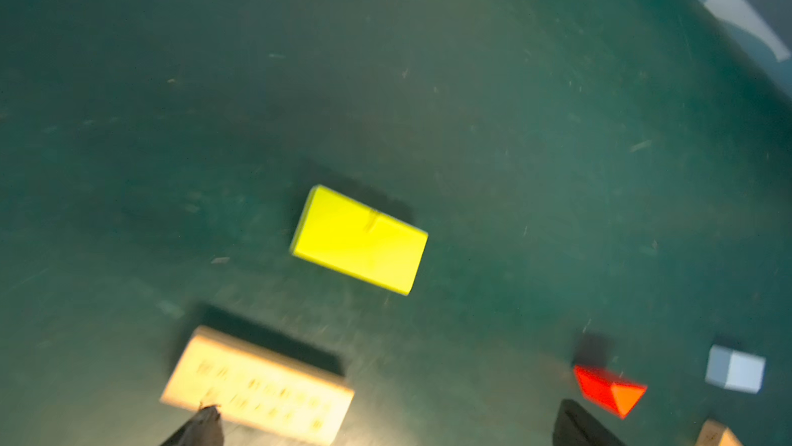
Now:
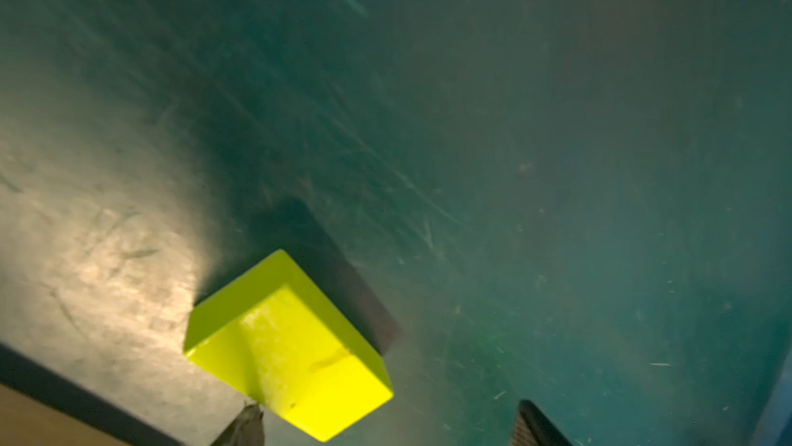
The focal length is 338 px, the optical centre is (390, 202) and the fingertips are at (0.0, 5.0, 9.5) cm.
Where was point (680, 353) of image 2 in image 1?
[647, 127]
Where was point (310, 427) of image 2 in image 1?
[390, 282]
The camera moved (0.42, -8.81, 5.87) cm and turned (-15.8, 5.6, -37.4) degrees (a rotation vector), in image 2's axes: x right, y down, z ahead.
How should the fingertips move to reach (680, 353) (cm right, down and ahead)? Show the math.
Match in image 1: (647, 127)
Lens distortion: small, but non-square pixels can throw off triangulation
Depth by eye ≈ 21.7 cm
Right of the camera ≈ 18.7 cm
Down from the camera ≈ 9.0 cm
From the fingertips = (right, down, depth) - fingertips = (18.7, 9.0, 21.7) - (0.0, 5.0, 9.5) = (18.7, 4.0, 12.2) cm
Would closing now pinch that exact spot? no
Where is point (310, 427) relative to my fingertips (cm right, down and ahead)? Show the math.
Match in image 1: (390, 282)
Lens distortion: small
With the camera's turn undone = (390, 282) rotated by (15.8, -5.6, 37.4) degrees = (341, 167)
Parallax in y = 167 - 427 = -260 px
Pixels from centre = 167 - 202 = -35 px
Depth = (focal length × move down - pixels from centre × move ahead) / parallax = (338 × (-8.81) - (-35) × 5.87) / (-260) = (-2977.78 - (-205.45)) / (-260) = -2772.33 / (-260) = 10.7 cm
Right of the camera ≈ -2.6 cm
Down from the camera ≈ 6.6 cm
From the fingertips = (right, down, depth) - fingertips = (-2.6, 6.6, 10.7) - (0.0, 5.0, 9.5) = (-2.6, 1.6, 1.2) cm
Would closing now pinch that exact spot? no
